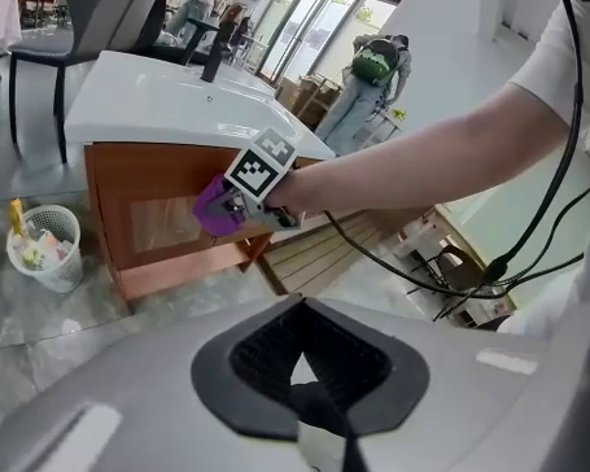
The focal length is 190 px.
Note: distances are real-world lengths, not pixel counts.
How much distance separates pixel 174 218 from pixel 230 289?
2.160ft

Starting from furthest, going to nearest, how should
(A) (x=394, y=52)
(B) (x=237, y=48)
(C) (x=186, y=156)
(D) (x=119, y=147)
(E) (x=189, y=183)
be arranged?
(B) (x=237, y=48), (A) (x=394, y=52), (E) (x=189, y=183), (C) (x=186, y=156), (D) (x=119, y=147)

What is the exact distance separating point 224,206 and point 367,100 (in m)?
1.762

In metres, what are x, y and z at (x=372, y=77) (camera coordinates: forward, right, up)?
(1.218, 0.651, 1.292)

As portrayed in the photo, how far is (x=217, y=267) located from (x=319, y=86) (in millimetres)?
2517

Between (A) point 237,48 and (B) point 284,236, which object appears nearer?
(B) point 284,236

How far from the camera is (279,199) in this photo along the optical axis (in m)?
0.288

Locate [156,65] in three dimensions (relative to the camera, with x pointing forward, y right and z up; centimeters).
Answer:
(34.5, -39.2, 44.9)

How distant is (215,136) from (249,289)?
2.884ft

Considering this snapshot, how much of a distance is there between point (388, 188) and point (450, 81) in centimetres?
276.2

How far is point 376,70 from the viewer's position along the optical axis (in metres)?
1.163

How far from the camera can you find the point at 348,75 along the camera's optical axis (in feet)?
4.540

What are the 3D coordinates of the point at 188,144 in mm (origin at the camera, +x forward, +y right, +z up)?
(280, -180, 147)

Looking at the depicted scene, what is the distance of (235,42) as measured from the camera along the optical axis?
3.349m

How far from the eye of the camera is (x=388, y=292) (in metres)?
1.671

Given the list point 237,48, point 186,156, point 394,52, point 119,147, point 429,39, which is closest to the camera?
point 119,147

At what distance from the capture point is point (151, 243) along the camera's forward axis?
41.7 cm

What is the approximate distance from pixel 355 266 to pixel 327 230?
0.418m

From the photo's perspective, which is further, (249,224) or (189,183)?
(249,224)

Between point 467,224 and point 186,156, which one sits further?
point 467,224

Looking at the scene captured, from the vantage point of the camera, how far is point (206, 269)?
0.838 metres

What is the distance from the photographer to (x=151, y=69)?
32.2cm

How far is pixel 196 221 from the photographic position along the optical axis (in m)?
0.461
